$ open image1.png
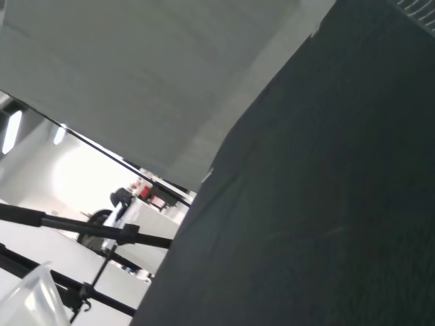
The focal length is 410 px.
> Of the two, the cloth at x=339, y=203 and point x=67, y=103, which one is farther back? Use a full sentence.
Of the two, the cloth at x=339, y=203 and point x=67, y=103, the farther is point x=67, y=103.
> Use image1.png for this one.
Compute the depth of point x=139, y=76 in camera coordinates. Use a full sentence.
Point x=139, y=76 is at a depth of 189.0 cm.
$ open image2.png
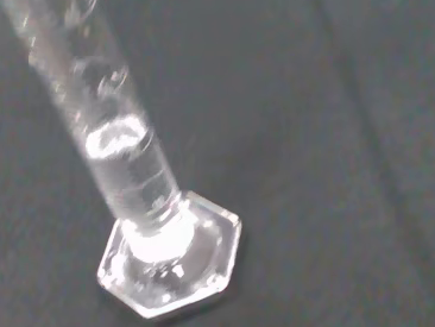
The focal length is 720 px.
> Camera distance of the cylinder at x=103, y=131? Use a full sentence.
The photo places the cylinder at x=103, y=131 at a depth of 24.1 cm.
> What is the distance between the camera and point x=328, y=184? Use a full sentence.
Looking through the camera, point x=328, y=184 is about 31.2 cm away.
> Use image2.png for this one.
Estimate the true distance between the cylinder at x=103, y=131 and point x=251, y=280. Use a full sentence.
The distance of the cylinder at x=103, y=131 from point x=251, y=280 is about 8.9 cm.
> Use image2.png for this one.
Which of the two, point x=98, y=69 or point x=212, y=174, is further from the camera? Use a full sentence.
Between point x=98, y=69 and point x=212, y=174, the greater distance from the camera belongs to point x=212, y=174.
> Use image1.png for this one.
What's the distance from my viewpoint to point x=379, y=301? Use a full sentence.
Point x=379, y=301 is at a depth of 18.2 cm.
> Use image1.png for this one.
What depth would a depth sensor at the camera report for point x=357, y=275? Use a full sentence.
Point x=357, y=275 sits 20.7 cm from the camera.
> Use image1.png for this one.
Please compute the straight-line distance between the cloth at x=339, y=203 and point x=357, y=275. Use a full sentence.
As the crow flies, the cloth at x=339, y=203 to point x=357, y=275 is 6.8 cm.
